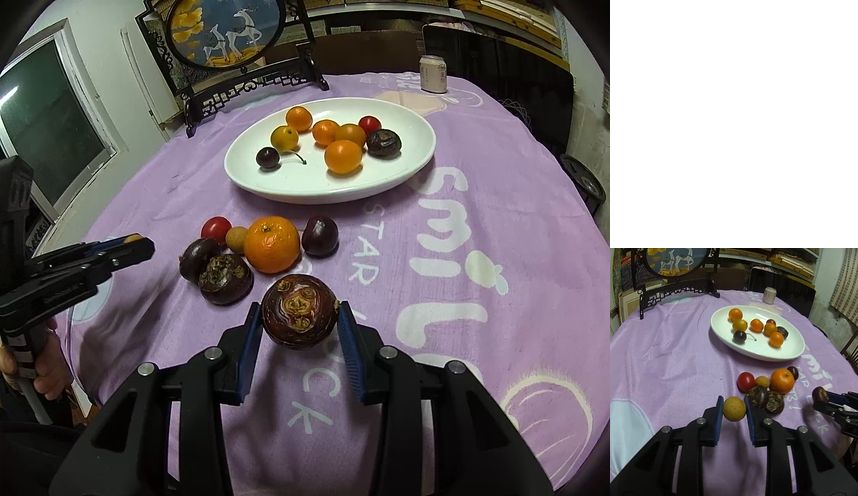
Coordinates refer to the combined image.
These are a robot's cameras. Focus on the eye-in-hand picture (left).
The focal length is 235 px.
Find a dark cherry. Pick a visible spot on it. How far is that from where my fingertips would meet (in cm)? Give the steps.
Where the fingertips would meet: at (304, 313), depth ≈ 12.9 cm
Dark cherry: at (319, 235), depth ≈ 17.4 cm
Forward = object depth - fingertip depth = 17.4 - 12.9 = 4.5 cm
Right of the fingertips ≈ 1.2 cm
Down from the fingertips ≈ -4.6 cm
Distance = sqrt(forward^2 + right^2 + down^2) = sqrt(4.5^2 + 1.2^2 + (-4.6)^2) = 6.5 cm
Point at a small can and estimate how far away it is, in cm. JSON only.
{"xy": [433, 75], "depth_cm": 34.8}
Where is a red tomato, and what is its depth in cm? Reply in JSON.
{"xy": [215, 228], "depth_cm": 20.6}
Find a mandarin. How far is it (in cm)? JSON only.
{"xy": [271, 244], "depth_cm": 16.8}
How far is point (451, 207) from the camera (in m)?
0.180
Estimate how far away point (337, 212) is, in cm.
21.1
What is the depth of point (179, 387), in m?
0.061
